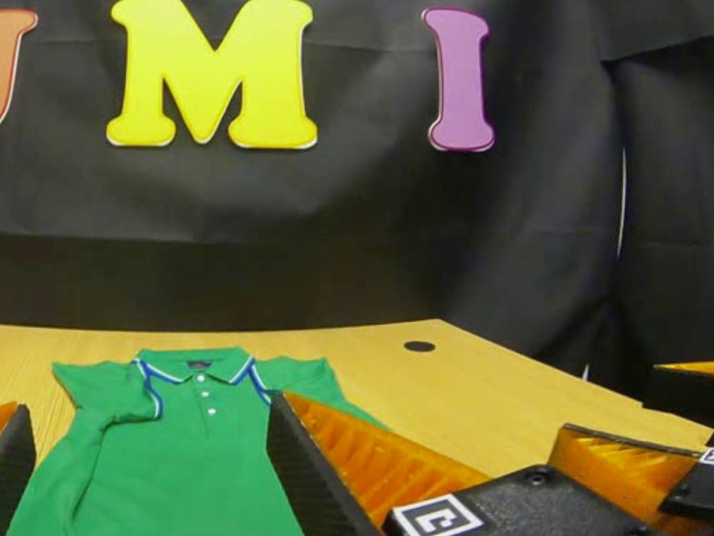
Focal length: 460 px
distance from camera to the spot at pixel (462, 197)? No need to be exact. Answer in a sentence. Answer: Seen from the camera, the spot at pixel (462, 197) lies at a depth of 86 centimetres.
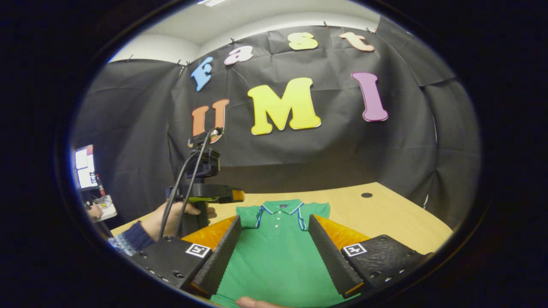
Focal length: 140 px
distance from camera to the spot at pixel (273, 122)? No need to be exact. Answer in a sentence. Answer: Seen from the camera, the spot at pixel (273, 122) lies at a depth of 66 centimetres.
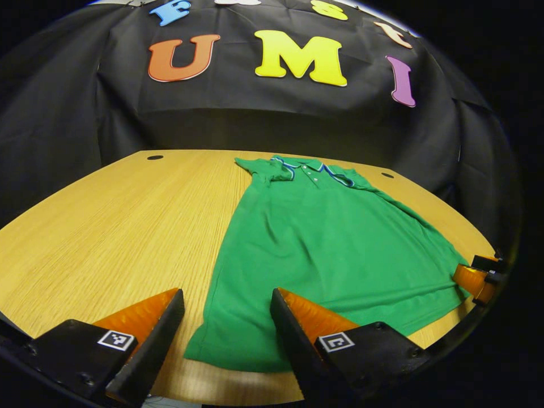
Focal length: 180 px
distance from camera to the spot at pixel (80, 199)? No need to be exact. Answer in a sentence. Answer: Seen from the camera, the spot at pixel (80, 199) lies at a depth of 21 centimetres.
